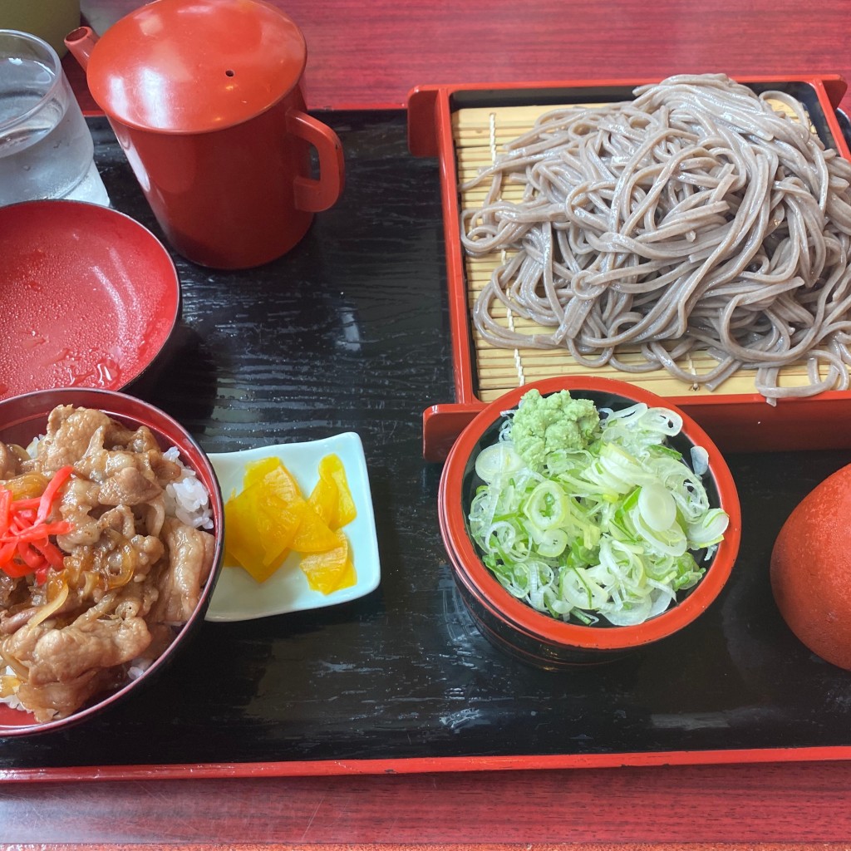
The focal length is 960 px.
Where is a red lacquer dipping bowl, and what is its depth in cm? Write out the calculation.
Pixel: (523, 617)
Edges: (451, 561), (740, 515)
Size in the image = √((740 - 451)² + (561 - 515)²) = 293 px
Actual size ≈ 10.6 cm
Distance from the camera = focal length × actual size / size in the image = 960 × 10.6 / 293 = 34.7 cm
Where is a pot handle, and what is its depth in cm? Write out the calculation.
Pixel: (327, 164)
Edges: (312, 115), (324, 209)
Size in the image = √((324 - 312)² + (209 - 115)²) = 95 px
Actual size ≈ 4.2 cm
Distance from the camera = focal length × actual size / size in the image = 960 × 4.2 / 95 = 42.4 cm
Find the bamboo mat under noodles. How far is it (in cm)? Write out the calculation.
Pixel: (479, 270)
Edges: (453, 127), (660, 395)
Size in the image = √((660 - 453)² + (395 - 127)²) = 339 px
Actual size ≈ 15.3 cm
Distance from the camera = focal length × actual size / size in the image = 960 × 15.3 / 339 = 43.3 cm
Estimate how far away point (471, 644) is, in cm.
38.5
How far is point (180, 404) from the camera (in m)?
0.437
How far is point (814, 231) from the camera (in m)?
0.419
